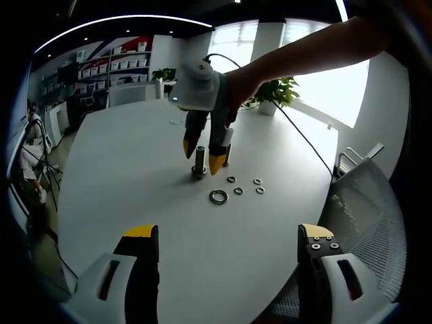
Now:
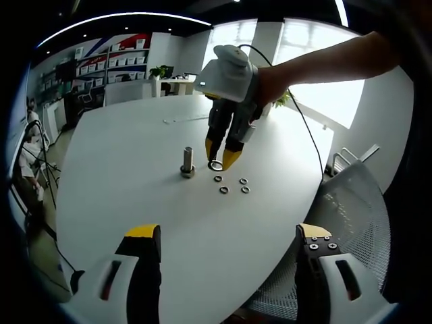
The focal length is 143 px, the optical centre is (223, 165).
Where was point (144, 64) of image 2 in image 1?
[147, 67]
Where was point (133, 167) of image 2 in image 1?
[138, 168]
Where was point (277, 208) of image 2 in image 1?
[291, 208]
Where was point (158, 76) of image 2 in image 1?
[161, 78]
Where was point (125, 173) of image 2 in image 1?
[130, 175]
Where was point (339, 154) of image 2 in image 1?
[344, 154]
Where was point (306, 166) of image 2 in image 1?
[316, 165]
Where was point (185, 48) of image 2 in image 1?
[187, 51]
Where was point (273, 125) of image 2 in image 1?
[278, 124]
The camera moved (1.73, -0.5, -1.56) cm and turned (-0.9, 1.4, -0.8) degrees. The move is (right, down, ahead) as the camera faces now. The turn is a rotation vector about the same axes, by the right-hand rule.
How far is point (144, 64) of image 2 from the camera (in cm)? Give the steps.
Match in image 1: (147, 67)
Lens distortion: too large to triangulate
Depth ≈ 352.5 cm
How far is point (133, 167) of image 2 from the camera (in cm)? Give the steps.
Match in image 1: (138, 168)
Lens distortion: too large to triangulate
Depth ≈ 30.1 cm
